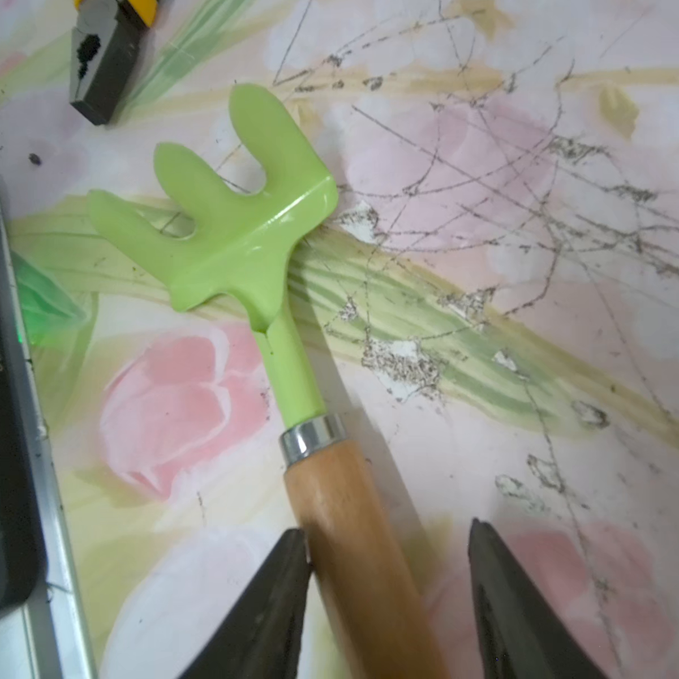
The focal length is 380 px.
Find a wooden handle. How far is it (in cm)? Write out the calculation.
Location: (373, 602)
Opposite edges: (319, 585), (403, 555)
Apparent span = sqrt((403 - 319)^2 + (585 - 555)^2) = 89 px
Real span ≈ 2.2 cm
Distance from the camera = focal length * real span / apparent span = 380 * 2.2 / 89 = 9.4 cm
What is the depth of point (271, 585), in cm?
7.4
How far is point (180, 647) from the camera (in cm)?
11.6
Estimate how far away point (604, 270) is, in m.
0.121
